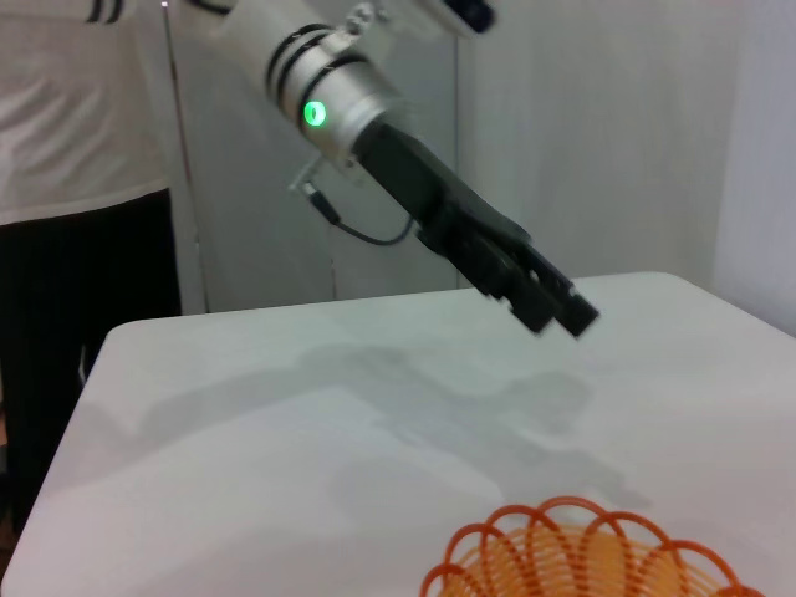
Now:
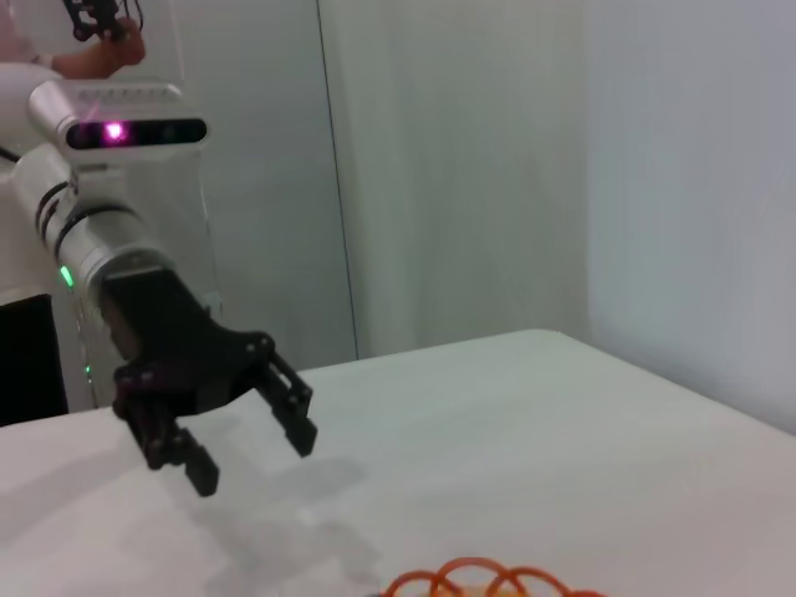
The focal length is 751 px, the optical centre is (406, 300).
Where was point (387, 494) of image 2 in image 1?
[491, 421]
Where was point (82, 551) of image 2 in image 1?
[206, 440]
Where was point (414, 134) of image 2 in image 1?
[541, 55]
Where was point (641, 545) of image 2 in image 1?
[750, 502]
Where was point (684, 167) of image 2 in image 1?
out of view
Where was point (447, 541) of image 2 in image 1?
[549, 474]
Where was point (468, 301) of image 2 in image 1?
[579, 234]
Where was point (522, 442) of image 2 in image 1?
[631, 385]
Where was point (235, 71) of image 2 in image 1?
out of view
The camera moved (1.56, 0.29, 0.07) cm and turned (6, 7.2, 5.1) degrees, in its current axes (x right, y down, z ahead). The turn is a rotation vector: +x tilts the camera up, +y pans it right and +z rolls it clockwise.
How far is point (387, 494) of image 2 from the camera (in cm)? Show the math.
Same point in image 1: (491, 421)
Lens distortion: small
Without the rotation = (491, 421) rotated by (-6, -7.2, -5.1) degrees = (411, 498)
Disparity in x = 411 - 387 = 24 px
Pixels from centre = 411 - 406 = 5 px
Depth = (focal length · move right - pixels from centre · move ahead) / disparity = (751 · 1.56 - 5 · 0.07) / 24 = (1171.56 - 0.35) / 24 = 1171.21 / 24 = 48.8 cm
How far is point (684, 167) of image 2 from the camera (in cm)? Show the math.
Same point in image 1: out of view, so can't triangulate
Depth by eye ≈ 65.2 cm
